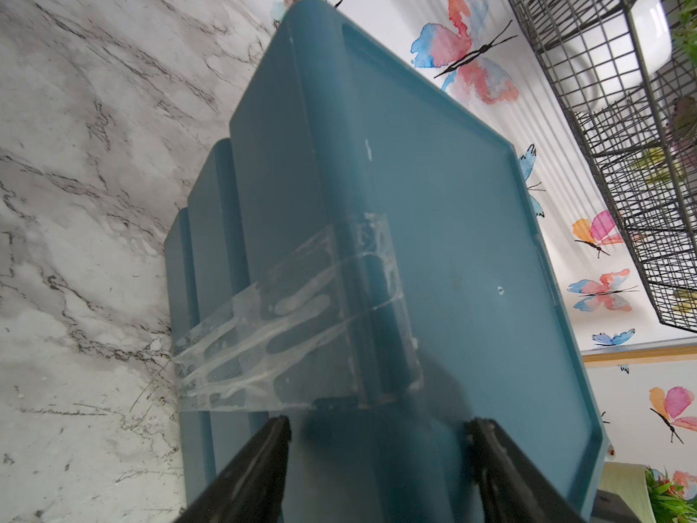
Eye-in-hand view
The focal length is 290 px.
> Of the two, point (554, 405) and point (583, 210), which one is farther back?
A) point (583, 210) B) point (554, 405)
A)
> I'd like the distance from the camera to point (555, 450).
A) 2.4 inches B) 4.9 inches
B)
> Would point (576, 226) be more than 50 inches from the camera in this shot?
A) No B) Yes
A)
